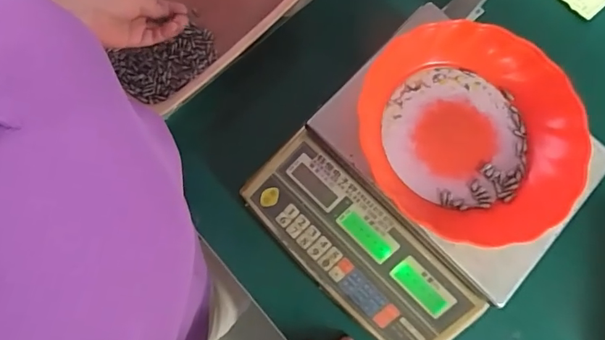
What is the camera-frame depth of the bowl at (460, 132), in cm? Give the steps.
Opposite edges: (358, 135), (591, 135)
Real size across the view ≈ 22.8 cm
Apparent size = 591 - 358 = 233 px
Focal length ≈ 450 px
Depth = focal length · real size / apparent size = 450 · 22.8 / 233 = 44.0 cm
